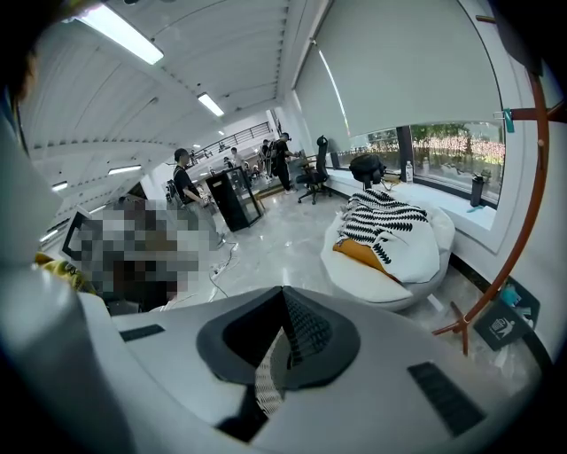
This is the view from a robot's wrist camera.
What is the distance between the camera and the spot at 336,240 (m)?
0.965 m
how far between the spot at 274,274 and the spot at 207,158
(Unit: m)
5.002 m
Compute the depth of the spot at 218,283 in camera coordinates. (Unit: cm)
129.3 cm
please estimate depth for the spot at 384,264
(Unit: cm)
54.8 cm
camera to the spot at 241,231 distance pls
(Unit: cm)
227.5 cm
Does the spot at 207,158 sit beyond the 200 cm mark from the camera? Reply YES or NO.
YES
